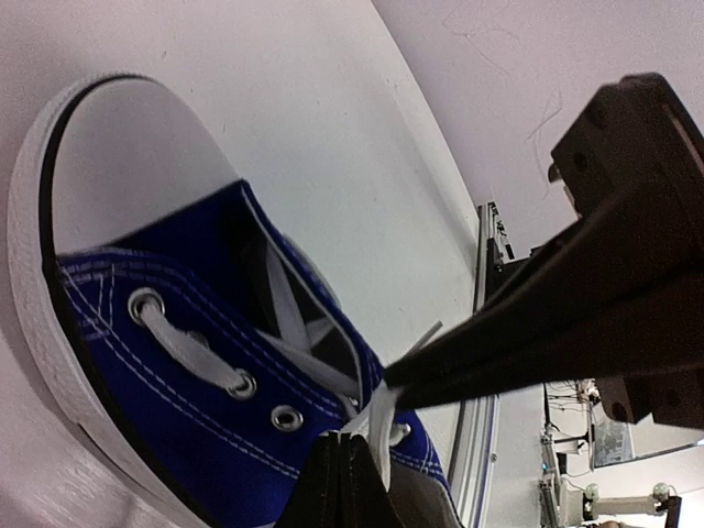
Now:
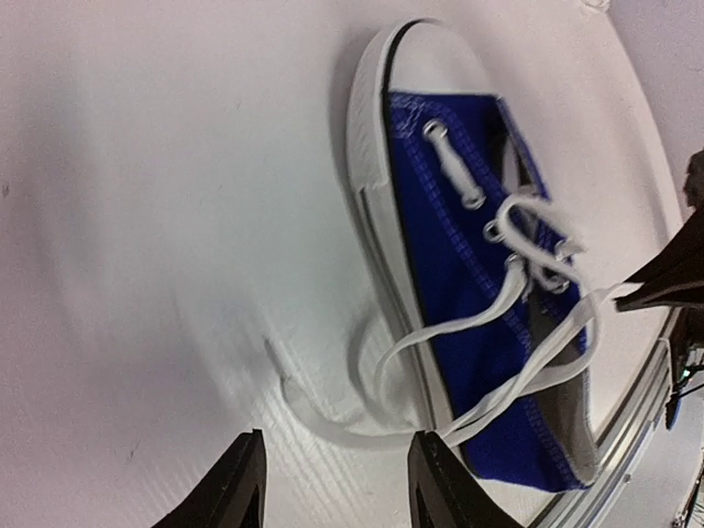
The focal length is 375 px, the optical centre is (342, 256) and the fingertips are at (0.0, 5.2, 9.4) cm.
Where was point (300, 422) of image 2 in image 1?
out of view
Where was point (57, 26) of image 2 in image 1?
out of view
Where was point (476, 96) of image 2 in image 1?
[203, 201]
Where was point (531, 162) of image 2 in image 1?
[312, 280]
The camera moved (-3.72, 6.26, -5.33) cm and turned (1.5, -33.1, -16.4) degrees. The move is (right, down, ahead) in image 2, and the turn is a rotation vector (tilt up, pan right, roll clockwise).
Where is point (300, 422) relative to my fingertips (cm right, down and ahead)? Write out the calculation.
In image 1: out of view, so can't triangulate
Depth by eye ≈ 15.3 cm
Right of the camera ≈ -1.9 cm
Down from the camera ≈ 7.3 cm
Offset = (right, down, depth) - fingertips = (-1.9, 7.3, 15.3) - (0.0, 5.2, 9.4) = (-1.9, 2.1, 5.9) cm
Would closing now pinch that exact spot? no
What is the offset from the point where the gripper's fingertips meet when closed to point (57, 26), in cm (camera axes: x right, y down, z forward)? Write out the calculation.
In image 1: out of view, so can't triangulate
Depth by eye ≈ 11.7 cm
Right of the camera ≈ -13.4 cm
Down from the camera ≈ -10.8 cm
Offset = (right, down, depth) - fingertips = (-13.4, -10.8, 11.7) - (0.0, 5.2, 9.4) = (-13.4, -16.0, 2.3) cm
Would closing now pinch that exact spot? no
